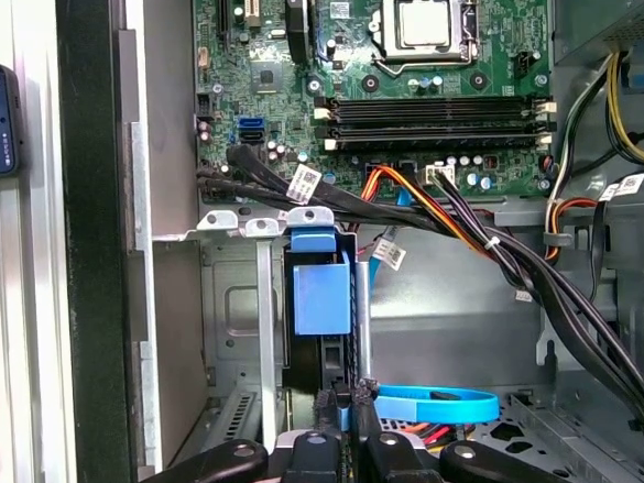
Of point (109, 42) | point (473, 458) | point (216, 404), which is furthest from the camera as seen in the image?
point (216, 404)

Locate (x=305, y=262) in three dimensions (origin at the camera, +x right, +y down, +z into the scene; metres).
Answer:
(-0.006, 0.008, 0.164)

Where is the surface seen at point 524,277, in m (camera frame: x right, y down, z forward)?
(0.112, 0.020, 0.243)

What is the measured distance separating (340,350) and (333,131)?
167mm

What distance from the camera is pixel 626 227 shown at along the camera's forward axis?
23.5 centimetres

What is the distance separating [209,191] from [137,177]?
0.455ft

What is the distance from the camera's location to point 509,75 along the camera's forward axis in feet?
0.99

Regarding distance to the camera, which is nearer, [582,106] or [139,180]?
[139,180]

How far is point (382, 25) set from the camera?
0.30 meters

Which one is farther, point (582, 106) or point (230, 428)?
point (582, 106)

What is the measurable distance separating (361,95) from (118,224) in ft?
0.67

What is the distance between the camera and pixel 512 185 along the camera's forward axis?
1.002 ft

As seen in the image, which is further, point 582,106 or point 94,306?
point 582,106

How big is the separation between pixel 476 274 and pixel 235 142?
0.651 feet

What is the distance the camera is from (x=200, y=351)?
0.985ft

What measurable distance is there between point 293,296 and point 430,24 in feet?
0.75

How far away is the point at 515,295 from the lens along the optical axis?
32.2 cm

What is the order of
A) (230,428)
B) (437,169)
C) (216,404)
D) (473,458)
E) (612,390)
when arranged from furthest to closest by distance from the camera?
1. (216,404)
2. (437,169)
3. (230,428)
4. (612,390)
5. (473,458)

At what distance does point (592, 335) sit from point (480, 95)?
170 millimetres

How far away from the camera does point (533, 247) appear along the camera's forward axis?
0.31 m

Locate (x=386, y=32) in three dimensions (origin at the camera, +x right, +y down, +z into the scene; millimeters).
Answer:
(44, -142, 295)

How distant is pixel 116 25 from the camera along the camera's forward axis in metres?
0.14

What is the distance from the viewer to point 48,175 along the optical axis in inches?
12.36
